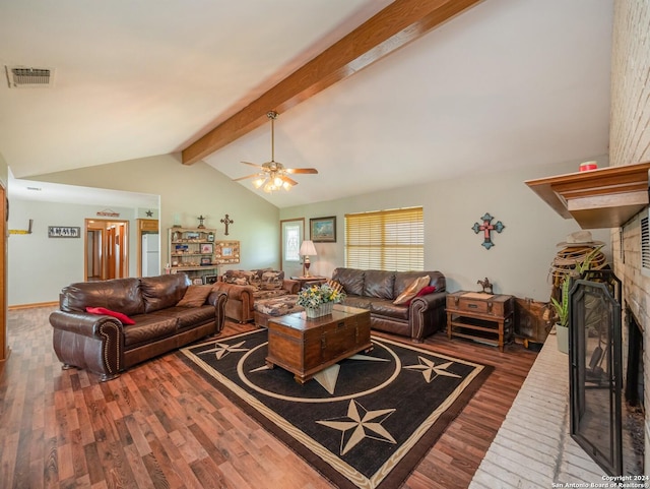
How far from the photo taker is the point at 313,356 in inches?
114

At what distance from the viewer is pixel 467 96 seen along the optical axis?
295 centimetres

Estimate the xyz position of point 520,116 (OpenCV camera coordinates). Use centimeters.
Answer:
(211, -138, 308)

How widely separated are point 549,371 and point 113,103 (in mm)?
4727

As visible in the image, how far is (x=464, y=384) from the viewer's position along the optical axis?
2.76 m

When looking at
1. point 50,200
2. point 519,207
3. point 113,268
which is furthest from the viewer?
point 113,268

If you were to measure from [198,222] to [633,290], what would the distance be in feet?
21.5

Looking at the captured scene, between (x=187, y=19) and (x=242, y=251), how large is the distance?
546cm

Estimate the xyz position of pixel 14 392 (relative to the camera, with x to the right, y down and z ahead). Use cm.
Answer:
(-290, 139, 267)

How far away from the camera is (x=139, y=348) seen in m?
3.21

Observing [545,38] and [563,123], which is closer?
[545,38]

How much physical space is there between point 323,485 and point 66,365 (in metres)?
3.28

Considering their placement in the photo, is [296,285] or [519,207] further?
[296,285]

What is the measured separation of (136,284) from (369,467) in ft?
12.2

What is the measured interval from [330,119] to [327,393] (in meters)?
3.35

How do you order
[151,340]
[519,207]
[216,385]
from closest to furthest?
[216,385] < [151,340] < [519,207]

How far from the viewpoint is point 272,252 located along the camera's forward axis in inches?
301

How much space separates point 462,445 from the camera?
1946 millimetres

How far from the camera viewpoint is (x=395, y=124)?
367 cm

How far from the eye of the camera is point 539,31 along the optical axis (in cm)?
217

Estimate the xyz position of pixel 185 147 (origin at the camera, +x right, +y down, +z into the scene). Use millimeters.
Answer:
(-2810, -1941, 5746)

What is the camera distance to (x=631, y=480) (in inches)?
46.6
